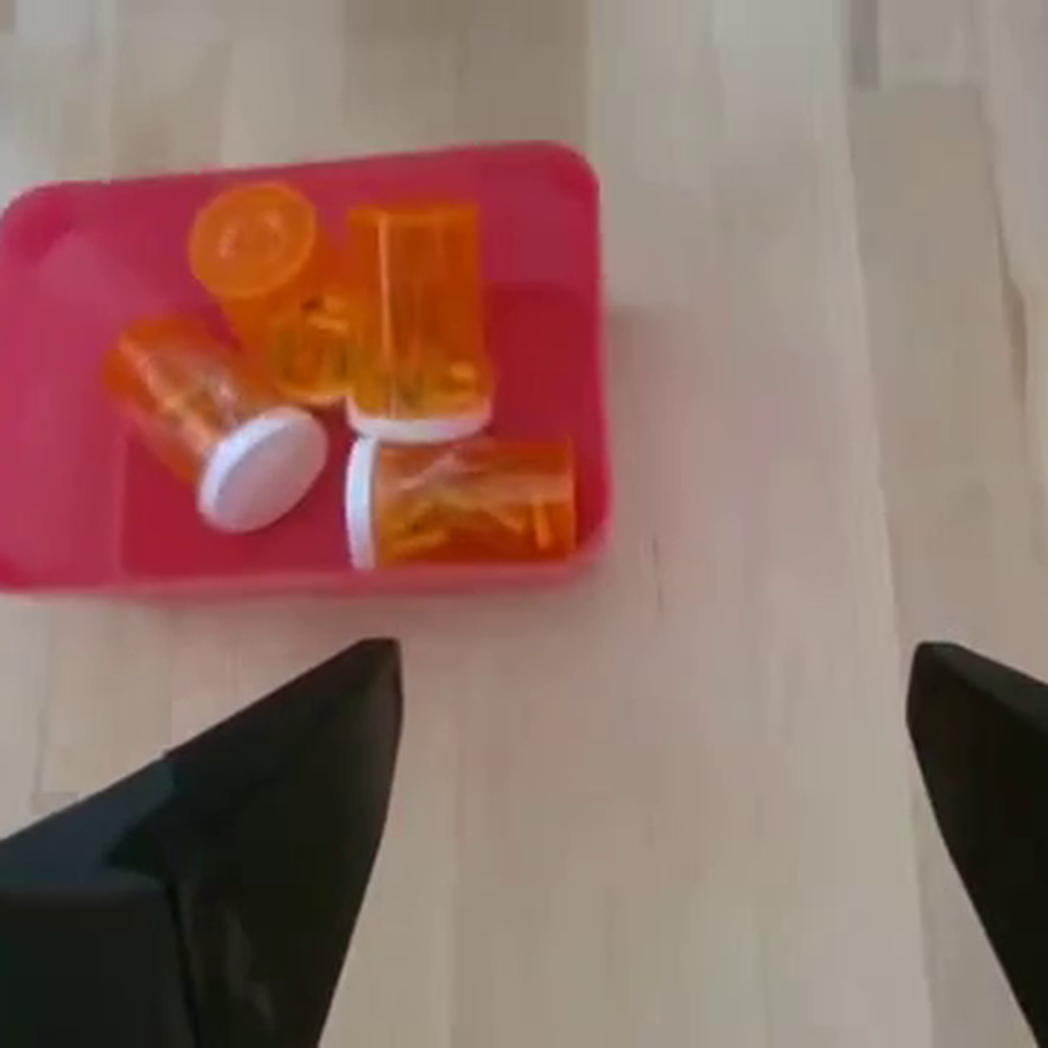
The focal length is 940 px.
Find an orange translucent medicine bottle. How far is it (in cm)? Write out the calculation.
Location: (240, 446)
Edge pixels: (123, 333), (292, 502)
Apparent span = √((292 - 123)² + (502 - 333)²) = 239 px
Real span ≈ 7.6 cm
Depth = focal length · real span / apparent span = 940 · 7.6 / 239 = 29.9 cm
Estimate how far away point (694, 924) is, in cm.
27.7
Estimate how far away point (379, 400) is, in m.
0.27
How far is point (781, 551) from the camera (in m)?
0.30
